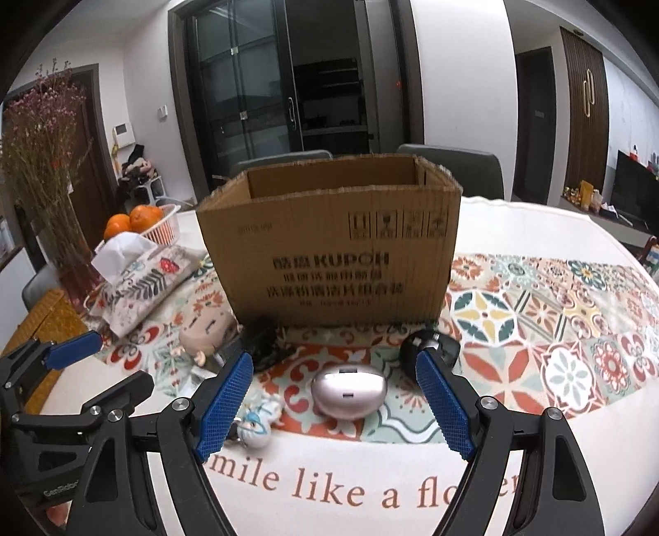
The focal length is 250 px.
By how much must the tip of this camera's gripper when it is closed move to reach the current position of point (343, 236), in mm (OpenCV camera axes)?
(7, -75, 73)

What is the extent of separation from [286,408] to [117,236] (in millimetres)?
379

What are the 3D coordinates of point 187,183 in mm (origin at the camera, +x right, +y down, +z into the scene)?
(-1086, -747, 1554)

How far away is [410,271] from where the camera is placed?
220 millimetres

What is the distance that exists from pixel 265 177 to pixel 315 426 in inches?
11.72

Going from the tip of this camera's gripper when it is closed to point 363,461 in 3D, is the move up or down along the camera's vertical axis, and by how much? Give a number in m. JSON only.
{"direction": "down", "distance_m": 0.100}

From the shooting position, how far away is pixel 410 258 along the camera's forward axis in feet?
0.693

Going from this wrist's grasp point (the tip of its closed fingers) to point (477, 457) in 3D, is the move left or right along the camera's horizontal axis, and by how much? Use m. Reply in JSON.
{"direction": "right", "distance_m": 0.039}

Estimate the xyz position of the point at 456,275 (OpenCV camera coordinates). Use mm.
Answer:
(172, -12, 328)

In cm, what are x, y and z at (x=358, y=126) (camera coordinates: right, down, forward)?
(32.2, -204.0, 284.1)

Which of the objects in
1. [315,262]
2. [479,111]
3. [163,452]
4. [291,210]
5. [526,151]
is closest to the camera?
[163,452]

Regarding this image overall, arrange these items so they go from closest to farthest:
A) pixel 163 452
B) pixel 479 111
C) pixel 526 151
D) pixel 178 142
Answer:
1. pixel 163 452
2. pixel 479 111
3. pixel 178 142
4. pixel 526 151

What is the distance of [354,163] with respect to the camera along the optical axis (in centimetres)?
29.5

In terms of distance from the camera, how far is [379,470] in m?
0.152

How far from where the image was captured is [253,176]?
0.310 m

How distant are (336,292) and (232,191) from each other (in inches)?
6.58

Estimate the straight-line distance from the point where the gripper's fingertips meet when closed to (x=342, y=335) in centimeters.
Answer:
13.9

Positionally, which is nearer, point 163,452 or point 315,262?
point 163,452

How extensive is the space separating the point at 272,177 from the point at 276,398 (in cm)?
26.7

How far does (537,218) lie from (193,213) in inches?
39.14

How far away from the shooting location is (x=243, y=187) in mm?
291

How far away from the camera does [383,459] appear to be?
0.158 metres

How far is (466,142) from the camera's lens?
44.27 inches

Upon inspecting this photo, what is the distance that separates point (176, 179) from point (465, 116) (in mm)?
1990

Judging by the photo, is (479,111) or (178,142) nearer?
(479,111)

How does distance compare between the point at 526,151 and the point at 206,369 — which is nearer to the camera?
the point at 206,369

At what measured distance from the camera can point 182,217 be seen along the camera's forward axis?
705 mm
